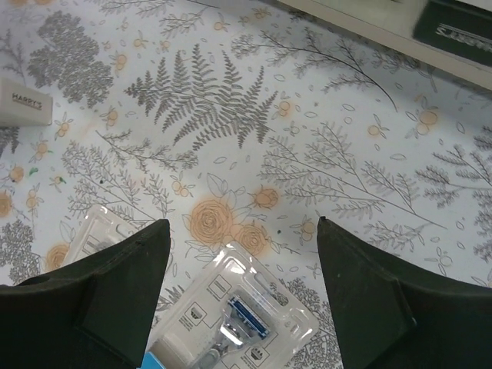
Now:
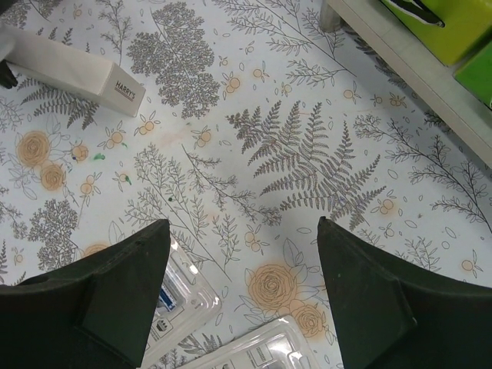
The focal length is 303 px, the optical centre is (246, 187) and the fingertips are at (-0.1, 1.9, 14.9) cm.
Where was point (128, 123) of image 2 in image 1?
[47, 132]
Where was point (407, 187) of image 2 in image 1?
[295, 83]
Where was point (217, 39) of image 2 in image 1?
[95, 29]
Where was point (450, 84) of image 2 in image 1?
out of view
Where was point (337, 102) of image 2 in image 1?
[211, 37]
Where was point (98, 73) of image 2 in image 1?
out of view
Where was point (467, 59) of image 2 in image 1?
out of view
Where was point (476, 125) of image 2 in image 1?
out of view
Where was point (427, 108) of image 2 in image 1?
[289, 8]
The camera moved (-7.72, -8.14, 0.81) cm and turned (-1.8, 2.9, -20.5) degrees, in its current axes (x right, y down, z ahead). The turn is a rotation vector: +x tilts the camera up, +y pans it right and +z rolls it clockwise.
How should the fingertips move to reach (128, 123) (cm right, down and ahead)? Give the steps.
In image 1: (47, 132)
Lens distortion: small
Without the rotation = (47, 132) rotated by (1.8, -2.9, 20.5) degrees = (58, 48)
Disparity in y = 48 − 123 = -75 px
Pixels from centre = 48 − 187 = -139 px
Depth = (focal length × move down − pixels from centre × move ahead) ÷ disparity = (303 × (-8.14) − (-139) × 0.81) ÷ (-75) = (-2466.42 − (-112.59)) ÷ (-75) = -2353.83 ÷ (-75) = 31.4 cm
Right of the camera = (x − centre x) × depth ÷ focal length = (128 − 246) × 31.4 ÷ 303 = -12.2 cm
Down from the camera = (y − centre y) × depth ÷ focal length = (123 − 187) × 31.4 ÷ 303 = -6.6 cm
Offset = (right, down, depth) − fingertips = (-12.2, -6.6, 31.4) − (-0.1, 1.9, 14.9) = (-12.1, -8.5, 16.5) cm
Would closing now pinch that exact spot? no
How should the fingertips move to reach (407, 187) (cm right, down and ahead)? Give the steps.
In image 1: (295, 83)
Lens distortion: small
Without the rotation = (295, 83) rotated by (1.8, -2.9, 20.5) degrees = (315, 95)
Disparity in x = 315 − 407 = -92 px
Pixels from centre = 315 − 246 = 69 px
Depth = (focal length × move right − pixels from centre × move ahead) ÷ disparity = (303 × (-7.72) − 69 × 0.81) ÷ (-92) = (-2339.16 − 55.89) ÷ (-92) = -2395.05 ÷ (-92) = 26.0 cm
Right of the camera ≈ 13.9 cm
Down from the camera ≈ -0.1 cm
Offset = (right, down, depth) − fingertips = (13.9, -0.1, 26.0) − (-0.1, 1.9, 14.9) = (14.0, -2.0, 11.1) cm
Would closing now pinch that exact spot? no
